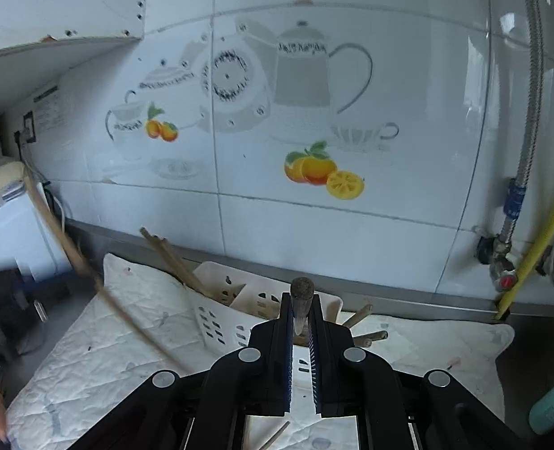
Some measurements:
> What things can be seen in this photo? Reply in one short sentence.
There is a white holder with wooden utensils, a white quilted cloth, a tiled wall with printed kitchen pictures, a hose, a yellow pipe and a black gripper.
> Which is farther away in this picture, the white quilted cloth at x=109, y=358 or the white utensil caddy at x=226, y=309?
The white quilted cloth.
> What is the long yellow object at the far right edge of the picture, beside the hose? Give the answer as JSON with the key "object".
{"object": "yellow pipe"}
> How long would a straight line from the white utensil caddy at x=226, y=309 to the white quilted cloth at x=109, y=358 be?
Approx. 26.4 cm.
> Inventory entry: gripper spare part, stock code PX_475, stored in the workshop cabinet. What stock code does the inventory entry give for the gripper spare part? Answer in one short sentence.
The stock code is PX_475.
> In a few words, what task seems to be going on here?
Handling wooden utensils at a holder
